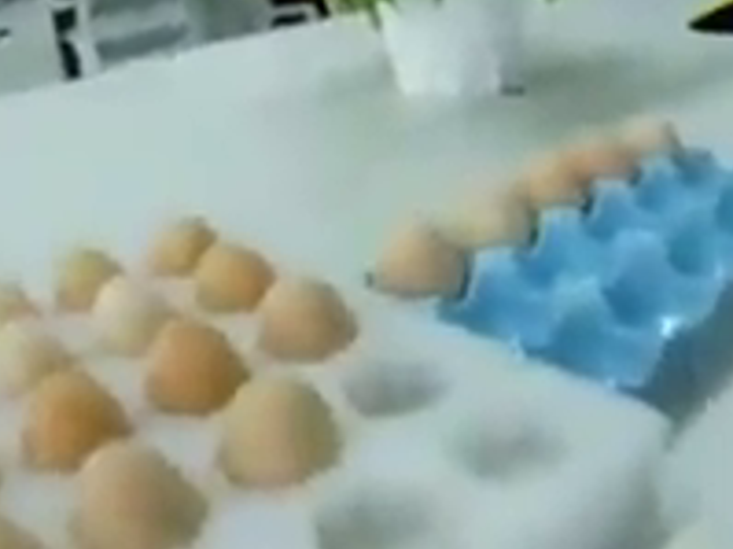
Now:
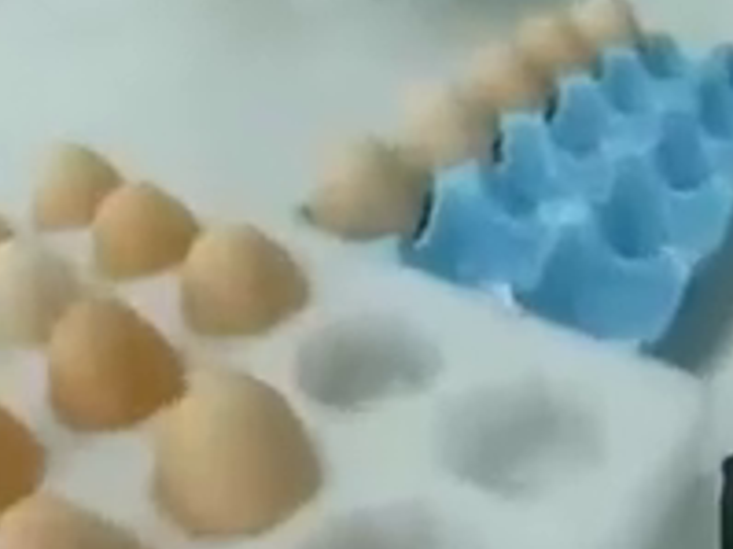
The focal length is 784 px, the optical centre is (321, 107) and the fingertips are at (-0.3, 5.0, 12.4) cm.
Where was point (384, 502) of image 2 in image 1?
[390, 476]
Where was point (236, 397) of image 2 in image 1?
[286, 396]
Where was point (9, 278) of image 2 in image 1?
[120, 304]
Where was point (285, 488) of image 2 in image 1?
[313, 459]
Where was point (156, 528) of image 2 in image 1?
[211, 481]
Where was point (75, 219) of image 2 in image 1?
[181, 270]
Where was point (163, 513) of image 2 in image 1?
[218, 472]
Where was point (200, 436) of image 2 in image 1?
[254, 420]
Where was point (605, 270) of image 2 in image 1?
[606, 333]
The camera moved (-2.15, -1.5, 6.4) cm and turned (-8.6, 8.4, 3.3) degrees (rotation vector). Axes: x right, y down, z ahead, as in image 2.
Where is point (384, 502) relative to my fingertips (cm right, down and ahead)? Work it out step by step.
Same point in image 1: (390, 476)
Lens distortion: noticeable, but triangulation still works here
With the camera's turn undone = (390, 476) rotated by (8.6, -8.4, -3.3) degrees = (291, 339)
Shift in y = 339 - 502 = -163 px
Pixels from centre = 339 - 107 = 232 px
Depth = (focal length * move down - pixels from centre * move ahead) / shift = (784 * (-1.5) - 232 * 6.4) / (-163) = (-1176 - 1484.8) / (-163) = -2660.8 / (-163) = 16.3 cm
Right of the camera ~ 1.5 cm
Down from the camera ~ 9.1 cm
Offset = (right, down, depth) - fingertips = (1.5, 9.1, 16.3) - (-0.3, 5.0, 12.4) = (1.8, 4.1, 3.9) cm
Would closing now pinch that exact spot? no
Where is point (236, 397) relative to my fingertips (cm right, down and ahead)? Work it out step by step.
Same point in image 1: (286, 396)
Lens distortion: noticeable, but triangulation still works here
With the camera's turn undone = (286, 396) rotated by (8.6, -8.4, -3.3) degrees = (186, 276)
Shift in y = 276 - 397 = -121 px
Pixels from centre = 276 - 107 = 169 px
Depth = (focal length * move down - pixels from centre * move ahead) / shift = (784 * (-1.5) - 169 * 6.4) / (-121) = (-1176 - 1081.6) / (-121) = -2257.6 / (-121) = 18.7 cm
Right of the camera ~ -2.1 cm
Down from the camera ~ 7.3 cm
Offset = (right, down, depth) - fingertips = (-2.1, 7.3, 18.7) - (-0.3, 5.0, 12.4) = (-1.8, 2.3, 6.3) cm
Would closing now pinch that exact spot? no
